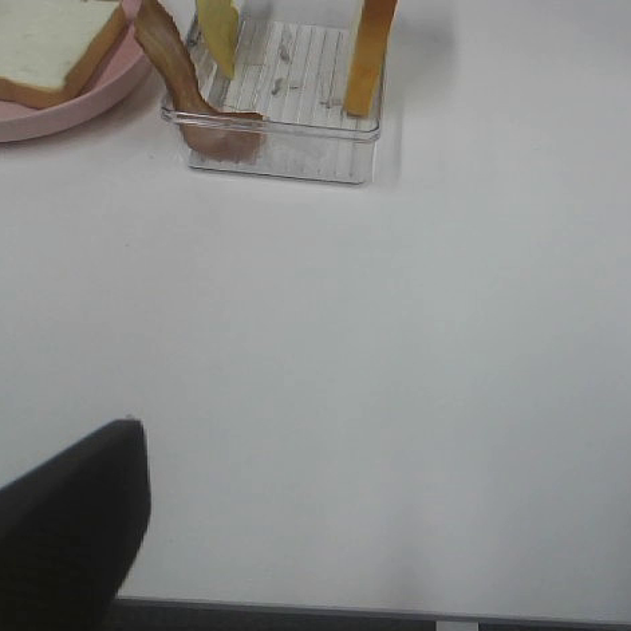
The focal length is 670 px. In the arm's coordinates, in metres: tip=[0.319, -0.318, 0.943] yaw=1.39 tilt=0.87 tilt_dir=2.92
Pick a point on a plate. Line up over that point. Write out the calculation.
Plate: at (2, 121)
Spot straight below the gripper: (367, 592)
Offset right in the picture ≈ -0.225 m
Offset up in the picture ≈ 0.263 m
Picture right, in the arm's axes = (cos(yaw), sin(yaw)) = (cos(1.39), sin(1.39)) = (0.180, 0.984)
Picture up, in the arm's axes = (-sin(yaw), cos(yaw)) = (-0.984, 0.180)
Move = offset right × picture right + offset up × picture up = -0.225 × (0.180, 0.984) + 0.263 × (-0.984, 0.180) = (-0.299, -0.174) m
Goal = tip + move = (0.319, -0.318) + (-0.299, -0.174) = (0.020, -0.492) m
Distance to move = √((-0.299)² + (-0.174)²) = 0.346 m
Already lined up (within 0.02 m)? 0.346 ≥ 0.02, so no
